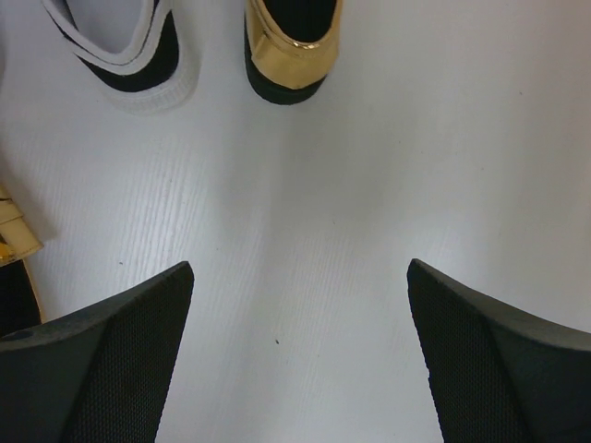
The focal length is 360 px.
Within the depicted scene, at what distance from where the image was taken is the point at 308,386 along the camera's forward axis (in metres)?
0.368

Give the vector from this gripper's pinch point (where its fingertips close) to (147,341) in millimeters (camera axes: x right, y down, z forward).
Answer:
(-44, 17, -43)

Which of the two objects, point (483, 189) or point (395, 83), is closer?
point (395, 83)

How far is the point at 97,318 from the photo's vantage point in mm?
87

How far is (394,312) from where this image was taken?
376mm

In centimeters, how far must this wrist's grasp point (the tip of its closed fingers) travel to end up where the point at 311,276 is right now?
20.8

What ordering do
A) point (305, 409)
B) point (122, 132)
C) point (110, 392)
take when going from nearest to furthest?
point (110, 392) → point (122, 132) → point (305, 409)

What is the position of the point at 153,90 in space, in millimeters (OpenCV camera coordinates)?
(-108, -97, 262)

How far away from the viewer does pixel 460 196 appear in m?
0.374

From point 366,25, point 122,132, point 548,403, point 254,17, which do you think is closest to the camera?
point 548,403

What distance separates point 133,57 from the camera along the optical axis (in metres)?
0.230

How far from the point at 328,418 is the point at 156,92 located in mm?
349

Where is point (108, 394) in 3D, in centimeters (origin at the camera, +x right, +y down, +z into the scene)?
(-4.6, 4.1, 8.5)

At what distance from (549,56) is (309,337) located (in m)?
0.384

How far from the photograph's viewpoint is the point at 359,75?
0.339 metres

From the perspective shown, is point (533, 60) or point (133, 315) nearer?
point (133, 315)

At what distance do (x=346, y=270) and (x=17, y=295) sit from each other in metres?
0.282

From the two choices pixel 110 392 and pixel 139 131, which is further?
pixel 139 131

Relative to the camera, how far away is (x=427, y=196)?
0.367 metres

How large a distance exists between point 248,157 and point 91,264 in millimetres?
167

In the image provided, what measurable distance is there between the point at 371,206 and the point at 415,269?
0.223m

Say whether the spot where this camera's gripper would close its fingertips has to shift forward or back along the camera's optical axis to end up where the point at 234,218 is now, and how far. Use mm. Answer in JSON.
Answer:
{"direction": "forward", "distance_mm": 183}

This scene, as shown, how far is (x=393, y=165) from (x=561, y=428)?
311 millimetres

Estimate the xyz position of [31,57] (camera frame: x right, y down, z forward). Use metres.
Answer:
(-0.215, -0.132, 0.286)

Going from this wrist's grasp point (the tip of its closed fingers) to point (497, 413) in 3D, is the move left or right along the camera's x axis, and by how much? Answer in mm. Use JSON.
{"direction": "right", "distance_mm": 46}

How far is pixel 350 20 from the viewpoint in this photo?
1.086ft

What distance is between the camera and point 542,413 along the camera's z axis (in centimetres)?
6.6
